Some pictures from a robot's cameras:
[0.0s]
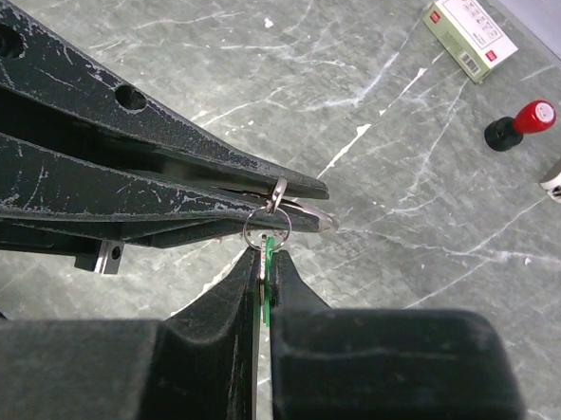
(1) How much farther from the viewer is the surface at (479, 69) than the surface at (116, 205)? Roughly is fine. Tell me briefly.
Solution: About 353mm further away.
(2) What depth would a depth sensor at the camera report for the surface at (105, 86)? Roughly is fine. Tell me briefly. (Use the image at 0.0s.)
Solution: 112mm, roughly.
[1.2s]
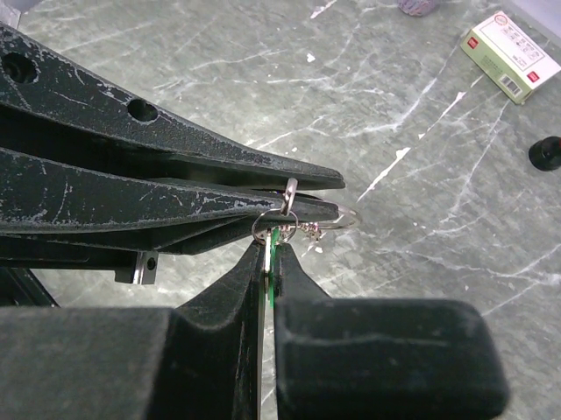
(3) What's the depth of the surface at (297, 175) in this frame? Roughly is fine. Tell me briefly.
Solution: Its depth is about 136mm.
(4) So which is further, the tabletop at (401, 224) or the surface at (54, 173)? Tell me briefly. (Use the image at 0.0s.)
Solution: My answer is the tabletop at (401, 224).
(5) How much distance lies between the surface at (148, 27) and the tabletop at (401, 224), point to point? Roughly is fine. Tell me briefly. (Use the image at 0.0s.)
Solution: My estimate is 380mm.
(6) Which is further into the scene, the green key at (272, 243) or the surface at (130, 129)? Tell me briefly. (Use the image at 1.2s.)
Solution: The green key at (272, 243) lies farther out.
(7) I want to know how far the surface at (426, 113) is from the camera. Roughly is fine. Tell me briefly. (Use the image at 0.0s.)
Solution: Somewhere near 473mm.
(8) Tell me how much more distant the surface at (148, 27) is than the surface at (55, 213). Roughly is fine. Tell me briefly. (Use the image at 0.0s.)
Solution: The surface at (148, 27) is farther by 337mm.
